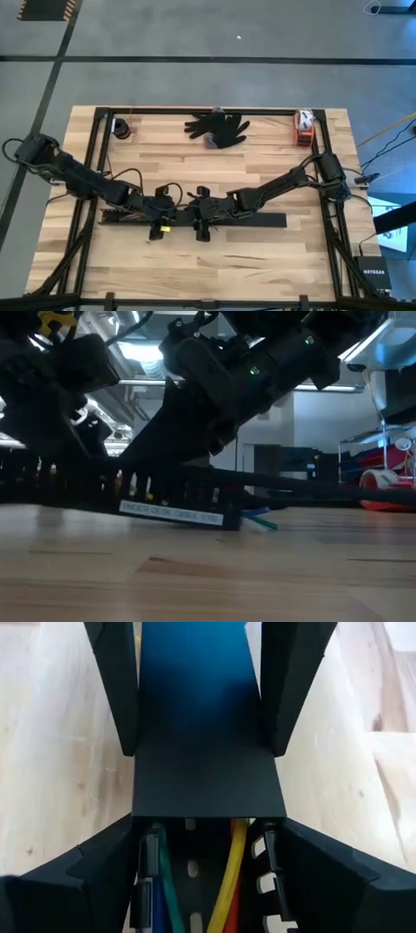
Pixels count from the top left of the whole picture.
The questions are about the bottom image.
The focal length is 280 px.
Operator: From the tips of the fingers, how far is it to the flat black cover at [204, 778]?
Robot: About 0.9 in
